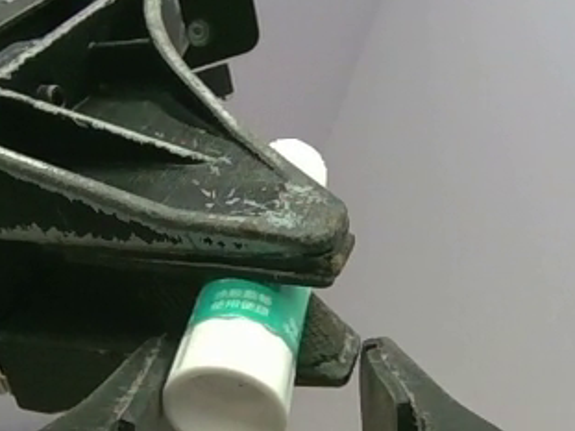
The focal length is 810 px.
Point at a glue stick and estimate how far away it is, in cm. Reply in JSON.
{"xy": [233, 367], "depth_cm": 11.9}
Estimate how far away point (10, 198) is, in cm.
14.2
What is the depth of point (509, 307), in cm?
70.6
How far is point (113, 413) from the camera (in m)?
0.115
